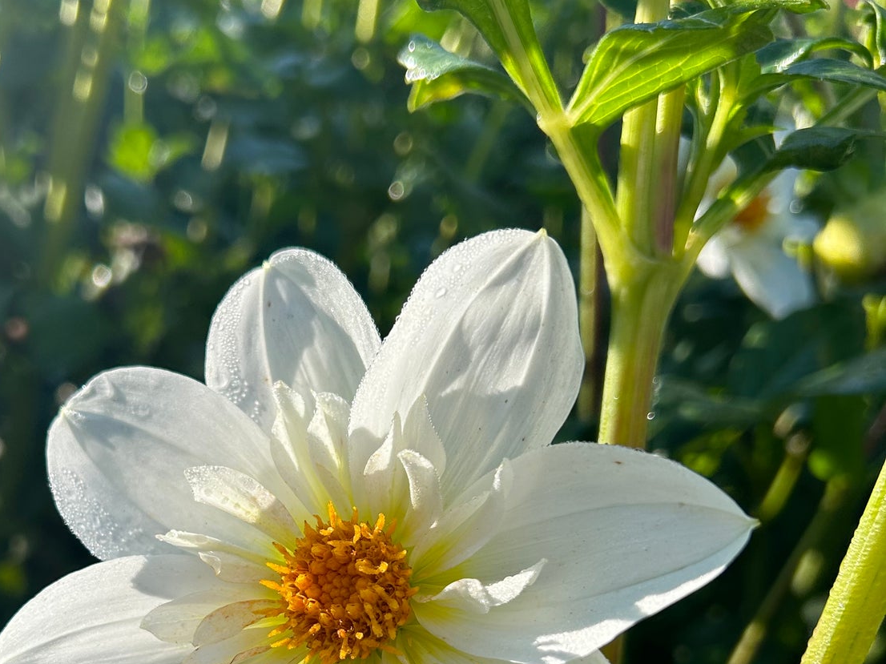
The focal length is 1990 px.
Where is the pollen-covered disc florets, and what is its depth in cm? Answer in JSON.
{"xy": [341, 588], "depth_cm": 27.1}
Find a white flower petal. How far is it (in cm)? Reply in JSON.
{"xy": [590, 551], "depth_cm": 24.4}
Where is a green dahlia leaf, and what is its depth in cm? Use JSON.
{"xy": [670, 53], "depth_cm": 23.8}
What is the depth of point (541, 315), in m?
0.252
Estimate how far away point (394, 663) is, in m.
0.268
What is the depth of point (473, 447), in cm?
25.9
